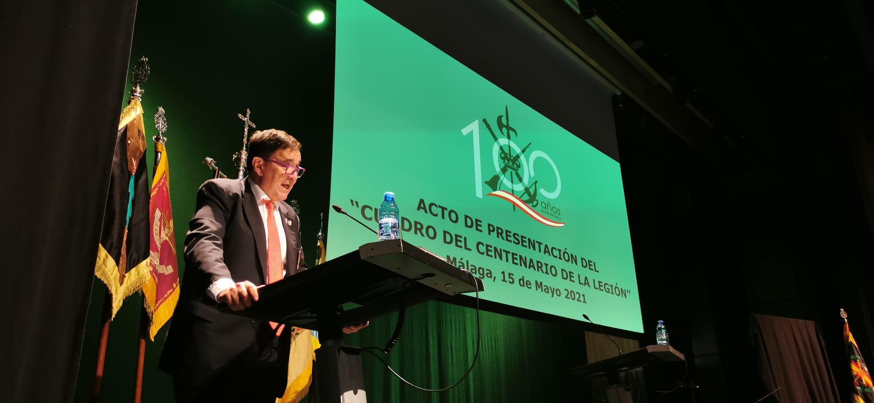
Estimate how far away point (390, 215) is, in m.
1.89
